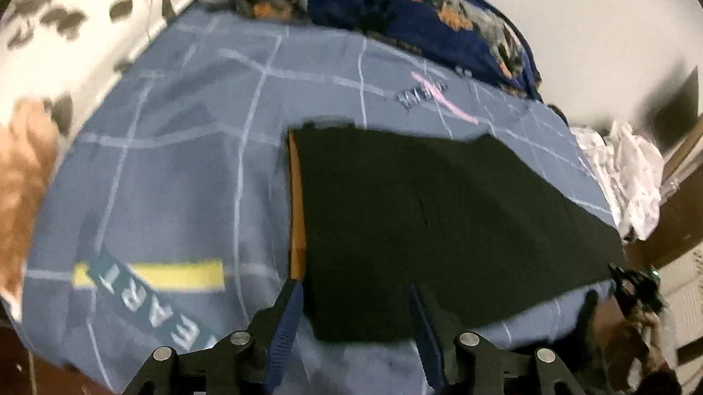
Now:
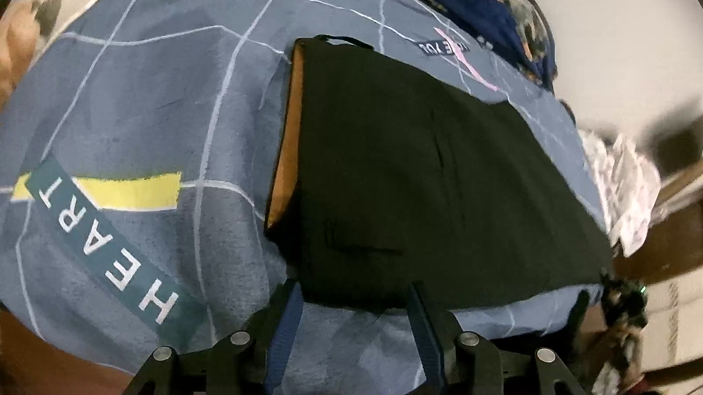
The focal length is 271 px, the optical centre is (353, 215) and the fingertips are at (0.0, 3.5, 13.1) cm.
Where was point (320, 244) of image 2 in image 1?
[330, 298]
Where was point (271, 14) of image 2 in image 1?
[263, 102]
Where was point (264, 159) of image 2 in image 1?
[281, 242]
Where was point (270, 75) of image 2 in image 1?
[273, 166]
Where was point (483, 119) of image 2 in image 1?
[463, 162]
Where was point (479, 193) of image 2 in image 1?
[462, 232]
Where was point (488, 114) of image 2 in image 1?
[468, 154]
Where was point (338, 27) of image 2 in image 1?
[323, 102]
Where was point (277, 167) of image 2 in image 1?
[291, 247]
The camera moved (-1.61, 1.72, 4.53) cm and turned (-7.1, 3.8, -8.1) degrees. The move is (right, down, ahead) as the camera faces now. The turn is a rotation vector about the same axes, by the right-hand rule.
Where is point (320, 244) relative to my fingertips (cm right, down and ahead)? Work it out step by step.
In image 1: (330, 298)
Lens distortion: too large to triangulate
Depth ≈ 13.2 cm
Right of the camera = (x - centre x) × depth / focal length = (320 - 353) × 13.2 / 271 = -1.6 cm
Down from the camera = (y - centre y) × depth / focal length = (244 - 215) × 13.2 / 271 = 1.4 cm
Offset = (right, down, depth) - fingertips = (-1.6, 1.4, 13.2) - (0.0, 3.5, 13.1) = (-1.6, -2.1, 0.1) cm
Would the fingertips close on that exact spot? no
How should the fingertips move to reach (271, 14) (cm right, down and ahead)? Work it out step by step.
In image 1: (263, 102)
Lens distortion: too large to triangulate
Depth ≈ 18.2 cm
Right of the camera ≈ -7.2 cm
Down from the camera ≈ -17.7 cm
Offset = (right, down, depth) - fingertips = (-7.2, -17.7, 18.2) - (0.0, 3.5, 13.1) = (-7.2, -21.2, 5.1) cm
Would the fingertips close on that exact spot? no
